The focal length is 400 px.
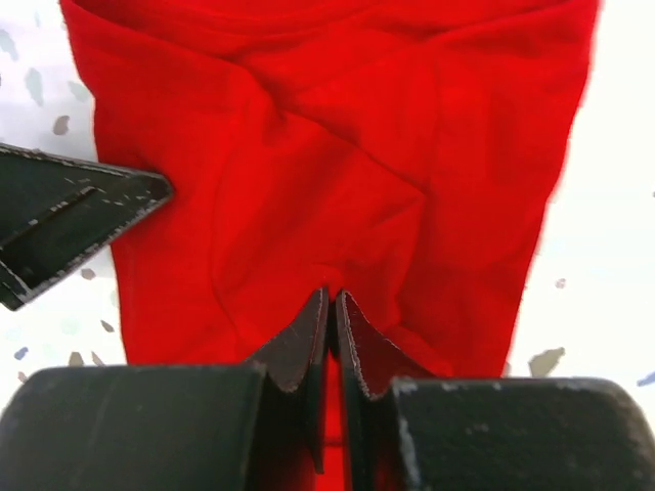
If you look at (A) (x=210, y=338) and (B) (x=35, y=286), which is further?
(A) (x=210, y=338)

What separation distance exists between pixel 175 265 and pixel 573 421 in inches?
7.94

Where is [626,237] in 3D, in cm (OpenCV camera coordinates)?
(12.5, -0.6, 17.1)

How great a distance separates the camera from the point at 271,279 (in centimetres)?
20.2

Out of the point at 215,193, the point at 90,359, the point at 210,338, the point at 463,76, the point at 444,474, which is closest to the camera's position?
the point at 444,474

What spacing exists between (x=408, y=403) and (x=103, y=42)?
0.21 m

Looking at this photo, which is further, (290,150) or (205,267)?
(205,267)

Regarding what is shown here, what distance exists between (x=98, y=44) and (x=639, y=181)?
9.55 inches

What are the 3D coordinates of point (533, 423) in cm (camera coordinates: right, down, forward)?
(1.5, 1.3, 3.1)

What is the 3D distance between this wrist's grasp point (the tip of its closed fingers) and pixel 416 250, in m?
0.06

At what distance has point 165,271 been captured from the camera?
0.682ft

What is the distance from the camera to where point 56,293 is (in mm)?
258

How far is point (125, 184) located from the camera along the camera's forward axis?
0.19 metres

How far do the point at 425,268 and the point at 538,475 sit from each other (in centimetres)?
16.2

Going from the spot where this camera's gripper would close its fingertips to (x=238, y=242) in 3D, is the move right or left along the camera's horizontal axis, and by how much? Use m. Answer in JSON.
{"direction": "left", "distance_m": 0.044}

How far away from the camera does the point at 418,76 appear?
0.554ft

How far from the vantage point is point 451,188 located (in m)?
0.18

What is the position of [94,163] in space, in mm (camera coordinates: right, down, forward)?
(-111, -41, 184)

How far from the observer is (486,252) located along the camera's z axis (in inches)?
7.09

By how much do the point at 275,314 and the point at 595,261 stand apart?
0.15 meters

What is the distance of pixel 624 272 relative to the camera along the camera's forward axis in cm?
17.4

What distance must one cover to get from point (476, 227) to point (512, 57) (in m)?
0.07

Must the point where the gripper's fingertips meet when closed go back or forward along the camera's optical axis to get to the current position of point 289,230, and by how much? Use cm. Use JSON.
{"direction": "forward", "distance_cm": 4.4}

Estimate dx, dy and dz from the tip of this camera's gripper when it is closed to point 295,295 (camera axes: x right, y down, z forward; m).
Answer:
(-0.019, 0.004, 0.053)

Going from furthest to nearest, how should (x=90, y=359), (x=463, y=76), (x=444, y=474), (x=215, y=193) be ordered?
(x=90, y=359) > (x=215, y=193) > (x=463, y=76) > (x=444, y=474)

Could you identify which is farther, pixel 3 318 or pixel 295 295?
pixel 3 318

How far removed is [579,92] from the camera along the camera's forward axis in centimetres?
15.6
